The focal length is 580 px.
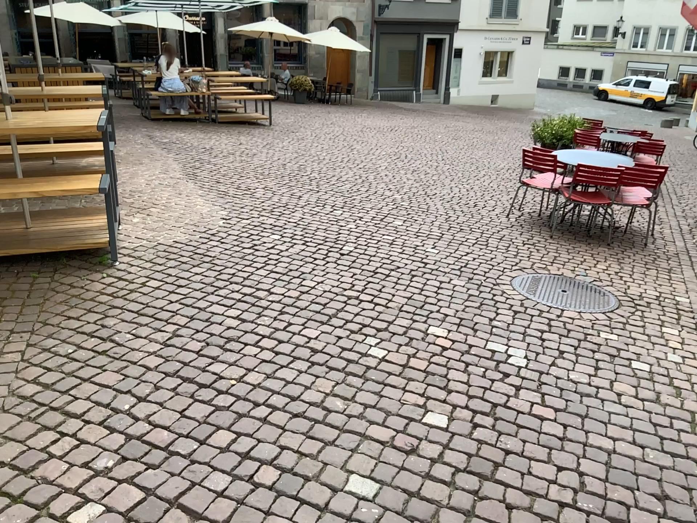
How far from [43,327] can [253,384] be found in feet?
4.01

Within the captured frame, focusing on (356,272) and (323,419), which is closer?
(323,419)

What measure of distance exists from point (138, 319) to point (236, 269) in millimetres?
997

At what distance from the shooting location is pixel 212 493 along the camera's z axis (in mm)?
2027

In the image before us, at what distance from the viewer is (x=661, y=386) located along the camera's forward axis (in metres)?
3.15

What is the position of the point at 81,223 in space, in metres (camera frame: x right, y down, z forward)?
(-1.66, -0.24, 3.69)

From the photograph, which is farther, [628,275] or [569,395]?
[628,275]

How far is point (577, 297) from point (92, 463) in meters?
3.37

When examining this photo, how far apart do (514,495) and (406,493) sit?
41 cm

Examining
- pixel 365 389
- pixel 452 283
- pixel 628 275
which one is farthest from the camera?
pixel 628 275

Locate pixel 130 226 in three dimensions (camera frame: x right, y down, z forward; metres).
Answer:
(-1.82, -0.31, 4.99)

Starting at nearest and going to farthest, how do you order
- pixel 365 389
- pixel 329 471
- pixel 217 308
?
pixel 329 471 < pixel 365 389 < pixel 217 308

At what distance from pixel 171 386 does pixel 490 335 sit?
1888mm

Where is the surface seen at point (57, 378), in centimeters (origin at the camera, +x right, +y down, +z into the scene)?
(-129, 53, 262)

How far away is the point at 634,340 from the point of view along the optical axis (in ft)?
12.1

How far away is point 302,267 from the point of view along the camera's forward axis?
4.28 metres

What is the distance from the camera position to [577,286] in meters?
4.40

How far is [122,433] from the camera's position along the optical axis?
2.34 m

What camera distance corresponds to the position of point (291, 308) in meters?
3.63

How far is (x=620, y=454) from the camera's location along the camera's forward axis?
248 centimetres

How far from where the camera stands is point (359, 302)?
3.78 metres

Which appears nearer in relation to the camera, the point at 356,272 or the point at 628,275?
the point at 356,272

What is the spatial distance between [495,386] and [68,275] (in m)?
2.76
